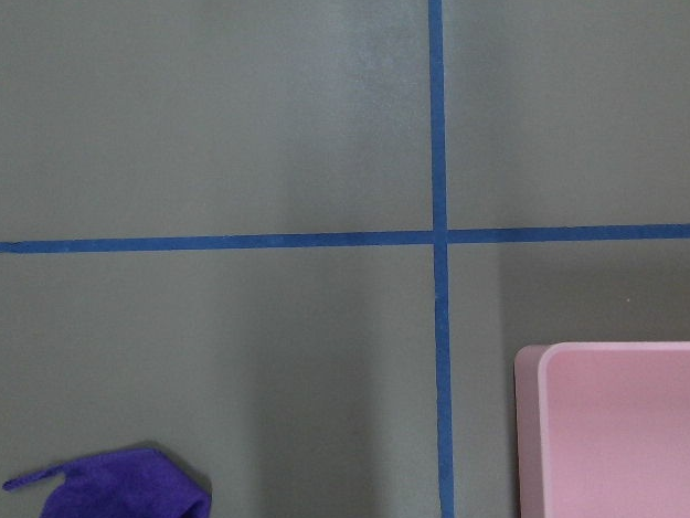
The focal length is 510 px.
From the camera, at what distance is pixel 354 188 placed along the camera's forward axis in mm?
381

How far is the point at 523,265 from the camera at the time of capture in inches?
14.25

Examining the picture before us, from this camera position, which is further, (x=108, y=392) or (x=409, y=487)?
(x=108, y=392)

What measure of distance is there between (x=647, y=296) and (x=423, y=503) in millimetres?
211

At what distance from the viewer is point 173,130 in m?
0.402

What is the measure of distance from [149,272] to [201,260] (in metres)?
0.042

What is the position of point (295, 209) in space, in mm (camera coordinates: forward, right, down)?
(385, -37, -37)

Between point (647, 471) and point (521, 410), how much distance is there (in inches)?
3.89

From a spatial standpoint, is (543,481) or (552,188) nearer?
(543,481)

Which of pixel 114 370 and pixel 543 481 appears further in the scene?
pixel 114 370

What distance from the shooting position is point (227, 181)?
1.289ft

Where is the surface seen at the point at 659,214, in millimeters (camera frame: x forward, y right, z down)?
(354, 219, -31)

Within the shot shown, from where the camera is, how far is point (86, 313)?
1.306ft

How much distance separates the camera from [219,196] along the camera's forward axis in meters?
0.393

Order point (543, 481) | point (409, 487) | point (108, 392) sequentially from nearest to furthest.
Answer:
1. point (543, 481)
2. point (409, 487)
3. point (108, 392)

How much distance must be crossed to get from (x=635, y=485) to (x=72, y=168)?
0.473 m

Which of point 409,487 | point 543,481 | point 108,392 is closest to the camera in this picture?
point 543,481

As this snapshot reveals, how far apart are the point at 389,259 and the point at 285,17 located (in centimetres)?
20.7

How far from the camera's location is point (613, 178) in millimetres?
360

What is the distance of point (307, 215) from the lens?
0.384 m

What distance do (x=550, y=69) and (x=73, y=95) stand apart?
1.224ft

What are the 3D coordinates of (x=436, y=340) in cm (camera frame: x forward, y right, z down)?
(36.5, 6.5, 5.8)

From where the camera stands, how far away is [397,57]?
1.264 feet
